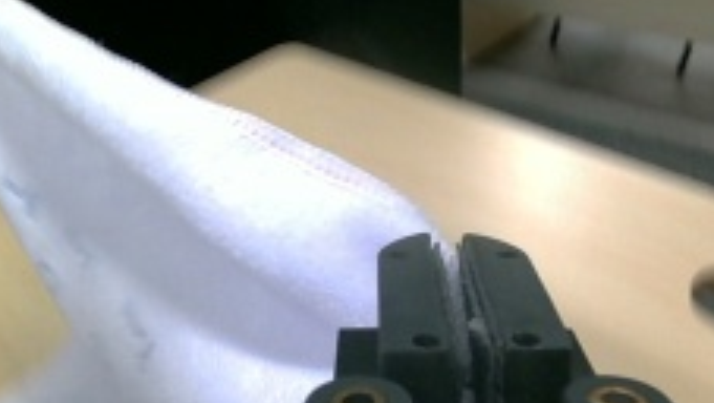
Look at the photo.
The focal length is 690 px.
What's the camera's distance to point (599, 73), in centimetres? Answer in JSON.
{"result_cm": 186.1}
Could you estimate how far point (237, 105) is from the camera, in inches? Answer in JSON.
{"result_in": 27.4}
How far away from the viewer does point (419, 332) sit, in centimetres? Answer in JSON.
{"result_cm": 8.1}
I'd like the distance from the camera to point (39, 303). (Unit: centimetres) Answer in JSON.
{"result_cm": 49.5}
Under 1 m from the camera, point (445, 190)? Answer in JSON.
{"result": true}
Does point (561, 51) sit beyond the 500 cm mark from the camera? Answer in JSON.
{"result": false}
